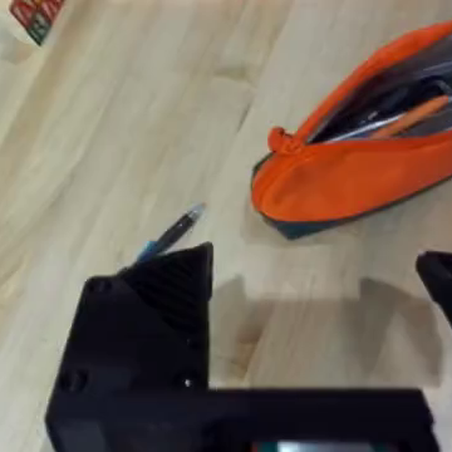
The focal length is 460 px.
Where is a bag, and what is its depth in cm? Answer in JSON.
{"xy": [427, 108], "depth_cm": 35.7}
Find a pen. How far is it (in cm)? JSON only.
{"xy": [162, 242], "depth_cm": 41.2}
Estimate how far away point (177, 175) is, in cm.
43.2
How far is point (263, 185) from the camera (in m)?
0.350
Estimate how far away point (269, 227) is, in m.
0.404
